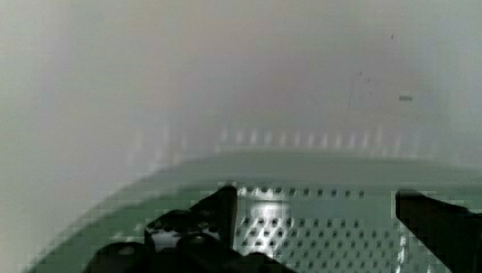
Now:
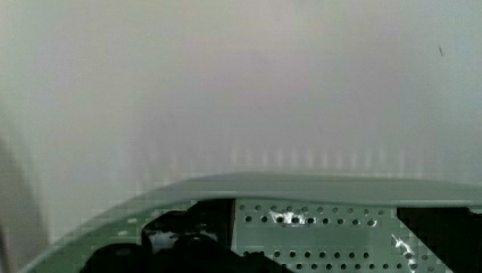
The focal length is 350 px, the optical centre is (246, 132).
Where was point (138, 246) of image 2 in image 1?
on the gripper
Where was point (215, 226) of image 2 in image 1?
on the gripper
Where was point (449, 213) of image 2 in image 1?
on the gripper
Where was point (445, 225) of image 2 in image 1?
on the gripper
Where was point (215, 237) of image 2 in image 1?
on the gripper
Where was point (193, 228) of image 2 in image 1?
on the gripper
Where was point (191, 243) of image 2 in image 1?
on the gripper
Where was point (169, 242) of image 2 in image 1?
on the gripper
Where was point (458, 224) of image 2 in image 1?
on the gripper
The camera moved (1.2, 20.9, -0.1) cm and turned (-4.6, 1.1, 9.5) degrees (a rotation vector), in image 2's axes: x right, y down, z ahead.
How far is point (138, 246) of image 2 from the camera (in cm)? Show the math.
Match in image 1: it moves with the camera, so can't triangulate
Depth by eye ≈ 9.9 cm
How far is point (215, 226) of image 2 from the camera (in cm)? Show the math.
Match in image 1: it moves with the camera, so can't triangulate
Depth by eye ≈ 11.8 cm
